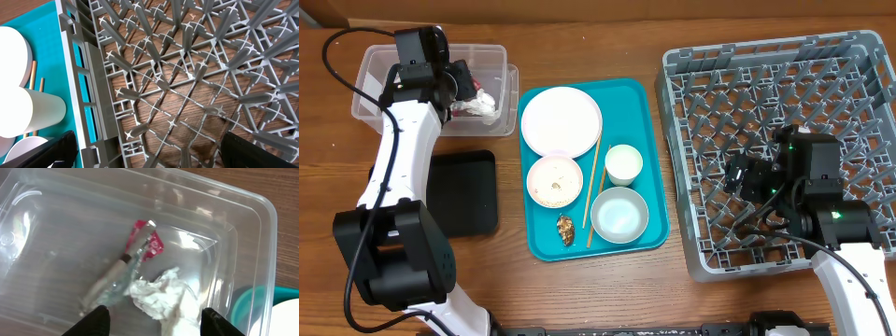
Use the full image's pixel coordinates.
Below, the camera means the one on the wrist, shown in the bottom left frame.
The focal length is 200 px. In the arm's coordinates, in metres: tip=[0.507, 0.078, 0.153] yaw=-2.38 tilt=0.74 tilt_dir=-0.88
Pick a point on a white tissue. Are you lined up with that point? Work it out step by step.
White tissue: at (164, 303)
Going straight down, the gripper lands at: (146, 309)
Error right in the image ≈ 0.020 m
Error up in the image ≈ 0.006 m
Image right, in the arm's axes = (cos(yaw), sin(yaw)) = (cos(-2.38), sin(-2.38)) = (-0.724, -0.690)
Image up, in the arm's axes = (-sin(yaw), cos(yaw)) = (0.690, -0.724)
Move = error right × image right + error up × image up = 0.020 × (-0.724, -0.690) + 0.006 × (0.690, -0.724) = (-0.010, -0.018) m
Target = tip + move = (0.507, 0.078) + (-0.010, -0.018) = (0.497, 0.060) m
Length of the move = √((-0.010)² + (-0.018)²) = 0.021 m
Lined up (within 0.02 m)? 0.021 ≥ 0.02, so no
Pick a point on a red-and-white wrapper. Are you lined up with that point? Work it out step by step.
Red-and-white wrapper: at (155, 246)
Going straight down, the gripper lands at: (146, 309)
Error right in the image ≈ 0.010 m
Error up in the image ≈ 0.072 m
Image right, in the arm's axes = (cos(yaw), sin(yaw)) = (cos(-2.38), sin(-2.38)) = (-0.724, -0.690)
Image up, in the arm's axes = (-sin(yaw), cos(yaw)) = (0.690, -0.724)
Move = error right × image right + error up × image up = 0.010 × (-0.724, -0.690) + 0.072 × (0.690, -0.724) = (0.042, -0.059) m
Target = tip + move = (0.507, 0.078) + (0.042, -0.059) = (0.549, 0.019) m
Length of the move = √(0.042² + (-0.059)²) = 0.072 m
Lined up (within 0.02 m)? 0.072 ≥ 0.02, so no
